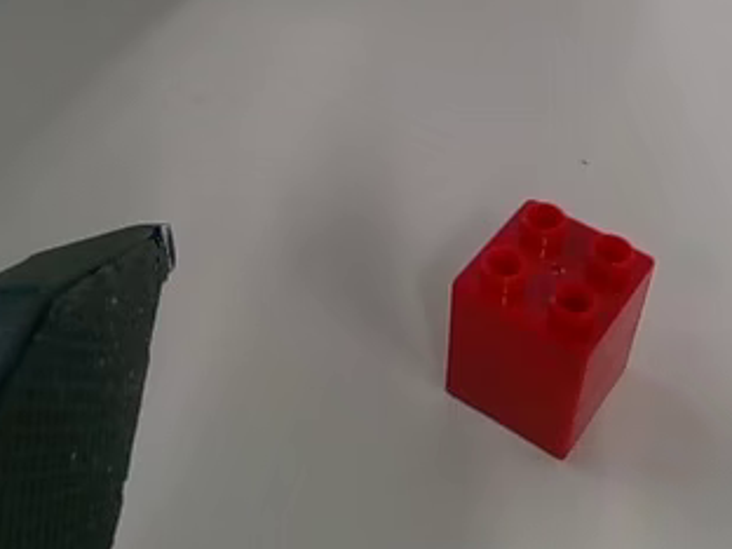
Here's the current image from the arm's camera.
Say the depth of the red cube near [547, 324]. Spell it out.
Eighteen centimetres.
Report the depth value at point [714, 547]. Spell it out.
Nineteen centimetres.
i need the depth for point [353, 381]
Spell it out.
Twenty-two centimetres.
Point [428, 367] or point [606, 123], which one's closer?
Point [428, 367].
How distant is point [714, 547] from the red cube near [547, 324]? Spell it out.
Six centimetres.
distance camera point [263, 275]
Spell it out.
Twenty-four centimetres.
